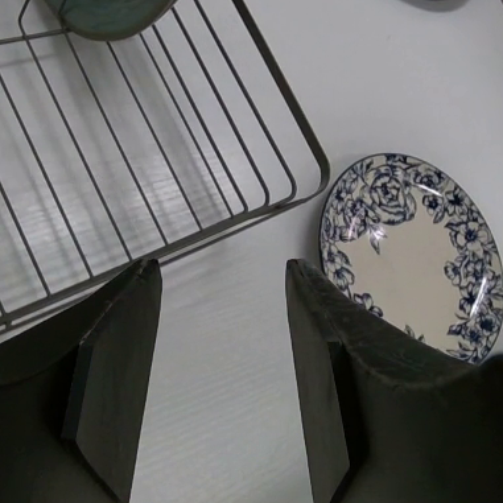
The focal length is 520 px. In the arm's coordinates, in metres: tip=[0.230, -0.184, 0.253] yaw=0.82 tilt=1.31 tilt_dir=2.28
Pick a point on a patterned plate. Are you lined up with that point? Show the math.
Patterned plate: pixel (409, 250)
Going straight down, the gripper lands at: (93, 361)
Gap right in the picture ≈ 0.283 m
Gap up in the picture ≈ 0.115 m
Picture right, in the arm's axes = (cos(yaw), sin(yaw)) = (cos(0.82), sin(0.82)) = (0.682, 0.731)
Picture up, in the arm's axes = (-sin(yaw), cos(yaw)) = (-0.731, 0.682)
Move = gap right × picture right + gap up × picture up = 0.283 × (0.682, 0.731) + 0.115 × (-0.731, 0.682) = (0.109, 0.285) m
New position = tip + move = (0.230, -0.184) + (0.109, 0.285) = (0.339, 0.101) m
Distance to move = √(0.109² + 0.285²) = 0.305 m
Lined up (within 0.02 m)? 0.305 ≥ 0.02, so no
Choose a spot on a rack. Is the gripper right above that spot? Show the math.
Rack: pixel (42, 157)
Going straight down, the gripper lands at: (93, 361)
Gap right in the picture ≈ -0.054 m
Gap up in the picture ≈ 0.144 m
Picture right, in the arm's axes = (cos(yaw), sin(yaw)) = (cos(0.82), sin(0.82)) = (0.682, 0.731)
Picture up, in the arm's axes = (-sin(yaw), cos(yaw)) = (-0.731, 0.682)
Move = gap right × picture right + gap up × picture up = -0.054 × (0.682, 0.731) + 0.144 × (-0.731, 0.682) = (-0.142, 0.059) m
New position = tip + move = (0.230, -0.184) + (-0.142, 0.059) = (0.088, -0.125) m
Distance to move = √((-0.142)² + 0.059²) = 0.154 m
Lined up (within 0.02 m)? 0.154 ≥ 0.02, so no
